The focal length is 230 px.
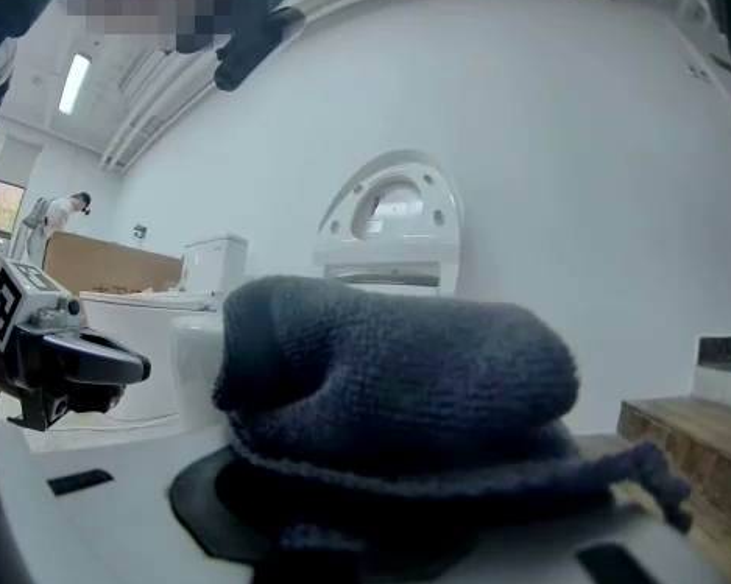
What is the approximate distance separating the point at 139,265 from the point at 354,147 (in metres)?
1.109

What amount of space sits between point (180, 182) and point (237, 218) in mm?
1046

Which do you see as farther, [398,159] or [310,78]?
[310,78]

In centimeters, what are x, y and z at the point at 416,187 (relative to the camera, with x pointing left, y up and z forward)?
(-16.3, 32.1, 69.6)

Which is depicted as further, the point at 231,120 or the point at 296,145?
the point at 231,120

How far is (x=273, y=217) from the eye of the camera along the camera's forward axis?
3.344 feet

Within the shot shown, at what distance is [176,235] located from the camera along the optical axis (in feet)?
4.474

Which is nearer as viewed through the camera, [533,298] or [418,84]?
[533,298]

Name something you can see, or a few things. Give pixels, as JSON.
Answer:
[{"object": "cloth", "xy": [399, 369]}]

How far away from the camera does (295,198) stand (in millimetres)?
990

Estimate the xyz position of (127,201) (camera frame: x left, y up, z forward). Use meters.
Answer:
(3.081, 1.223, 2.074)

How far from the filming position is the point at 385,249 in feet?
1.891

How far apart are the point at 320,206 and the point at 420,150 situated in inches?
17.42

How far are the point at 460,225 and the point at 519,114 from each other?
64.9 centimetres

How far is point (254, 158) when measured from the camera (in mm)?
1158

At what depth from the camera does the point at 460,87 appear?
2.590 feet

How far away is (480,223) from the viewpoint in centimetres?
70.9

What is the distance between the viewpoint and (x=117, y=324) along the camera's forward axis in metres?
0.473
